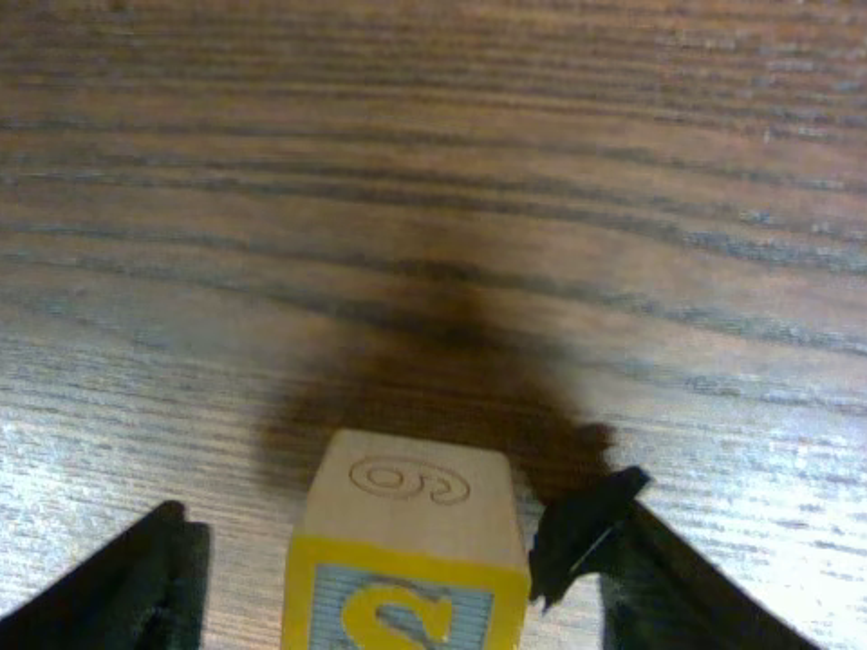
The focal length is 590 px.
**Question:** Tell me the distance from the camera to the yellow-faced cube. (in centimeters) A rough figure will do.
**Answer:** 7 cm

